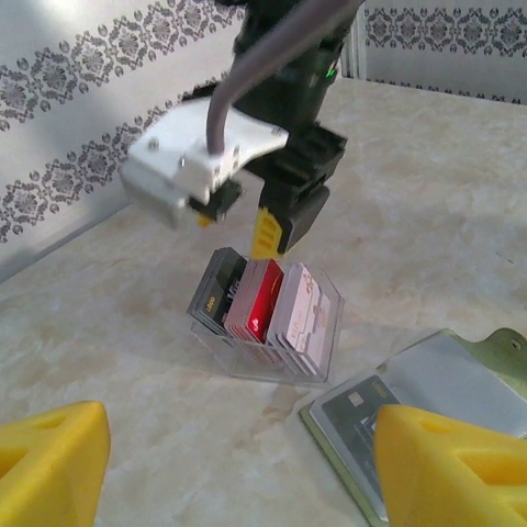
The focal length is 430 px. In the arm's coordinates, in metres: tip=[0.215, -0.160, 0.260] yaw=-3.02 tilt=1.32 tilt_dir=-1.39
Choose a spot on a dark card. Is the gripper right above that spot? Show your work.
Dark card: pixel (355, 407)
Where the gripper would land: below the picture
Error right in the picture ≈ 0.044 m
Error up in the picture ≈ 0.139 m
Picture right, in the arm's axes = (cos(yaw), sin(yaw)) = (cos(-3.02), sin(-3.02)) = (-0.993, -0.121)
Picture up, in the arm's axes = (-sin(yaw), cos(yaw)) = (0.121, -0.993)
Move = error right × picture right + error up × picture up = 0.044 × (-0.993, -0.121) + 0.139 × (0.121, -0.993) = (-0.027, -0.143) m
Target = tip + move = (0.215, -0.160) + (-0.027, -0.143) = (0.188, -0.303) m
Distance to move = √((-0.027)² + (-0.143)²) = 0.146 m
Lined up (within 0.02 m)? 0.146 ≥ 0.02, so no
